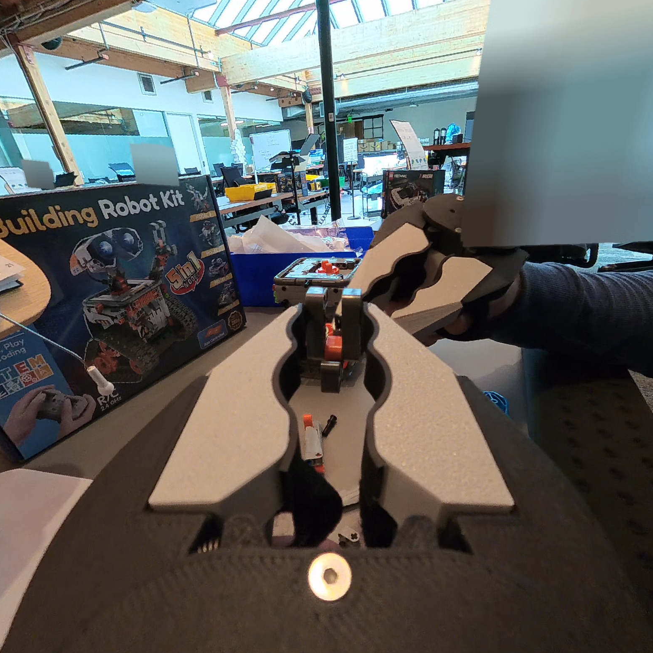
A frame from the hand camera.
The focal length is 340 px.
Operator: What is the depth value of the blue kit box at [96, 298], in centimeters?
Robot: The blue kit box at [96, 298] sits about 36.1cm away.
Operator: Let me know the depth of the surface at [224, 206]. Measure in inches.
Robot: About 97.4in from the camera.
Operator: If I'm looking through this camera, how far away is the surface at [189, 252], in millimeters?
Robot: 450mm from the camera.
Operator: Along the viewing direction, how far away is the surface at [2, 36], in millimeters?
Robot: About 4823mm.
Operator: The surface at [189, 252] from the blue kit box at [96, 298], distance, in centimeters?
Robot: 12.7cm or so.
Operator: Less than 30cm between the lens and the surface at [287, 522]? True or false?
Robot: True.
